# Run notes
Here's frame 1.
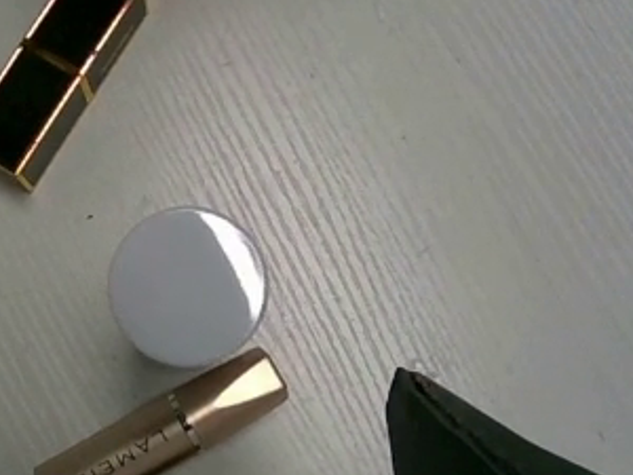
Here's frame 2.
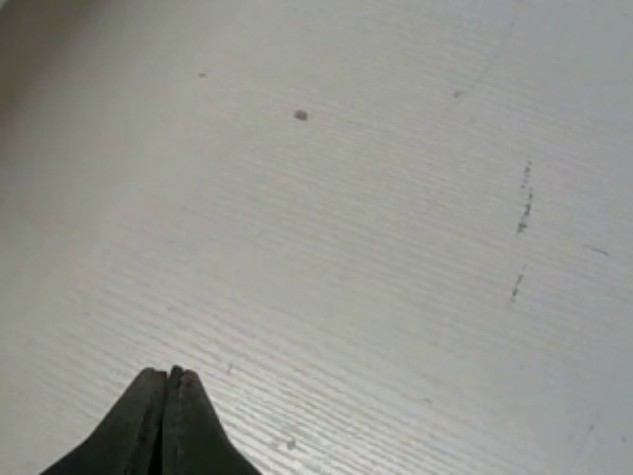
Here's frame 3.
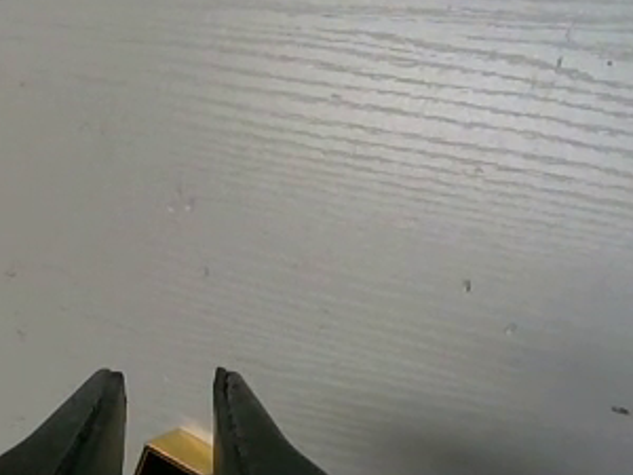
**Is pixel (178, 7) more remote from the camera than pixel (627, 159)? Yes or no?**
yes

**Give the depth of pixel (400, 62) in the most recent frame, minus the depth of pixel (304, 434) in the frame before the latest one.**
-0.079 meters

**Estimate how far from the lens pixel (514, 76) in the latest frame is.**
about 0.243 meters

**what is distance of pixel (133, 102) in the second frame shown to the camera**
about 0.408 meters

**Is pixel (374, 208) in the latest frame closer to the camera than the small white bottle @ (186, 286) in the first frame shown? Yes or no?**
no

